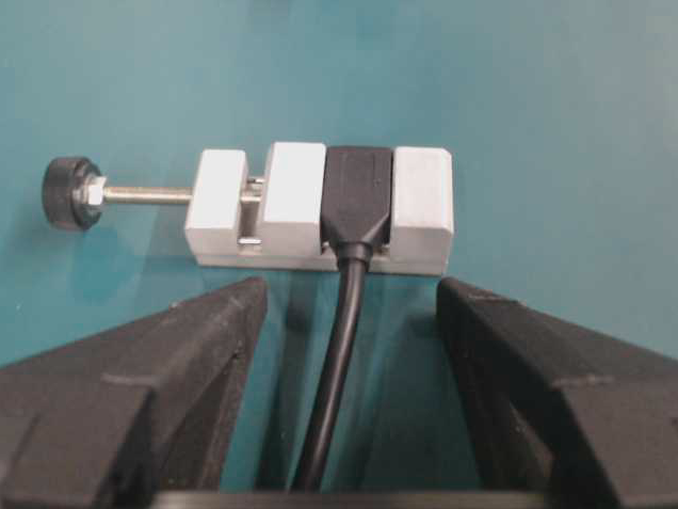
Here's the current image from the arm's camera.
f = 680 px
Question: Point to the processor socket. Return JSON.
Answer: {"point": null}

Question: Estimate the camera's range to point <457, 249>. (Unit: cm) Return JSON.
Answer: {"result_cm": 16.8}

